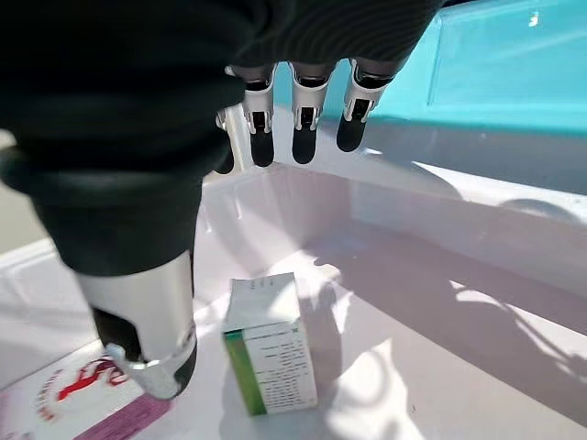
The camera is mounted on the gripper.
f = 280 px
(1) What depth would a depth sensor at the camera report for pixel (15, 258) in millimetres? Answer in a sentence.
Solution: From where the picture was taken, pixel (15, 258) is about 171 mm away.
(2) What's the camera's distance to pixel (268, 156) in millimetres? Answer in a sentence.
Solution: The photo places pixel (268, 156) at a depth of 153 mm.
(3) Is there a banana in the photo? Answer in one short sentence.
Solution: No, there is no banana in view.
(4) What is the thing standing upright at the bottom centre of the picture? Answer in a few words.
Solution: A small white and green box
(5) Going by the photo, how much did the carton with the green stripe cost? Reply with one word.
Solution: Unknown
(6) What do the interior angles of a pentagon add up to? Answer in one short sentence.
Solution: The interior angles of a pentagon add up to 540 degrees.
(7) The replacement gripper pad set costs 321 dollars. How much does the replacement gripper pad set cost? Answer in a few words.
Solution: 321 dollars
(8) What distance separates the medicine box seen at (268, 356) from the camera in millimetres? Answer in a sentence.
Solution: The medicine box seen at (268, 356) lies at roughly 143 mm from the camera.
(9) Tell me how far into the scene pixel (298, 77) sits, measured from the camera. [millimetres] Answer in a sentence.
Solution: From the viewpoint of this photo, pixel (298, 77) is 106 mm away.
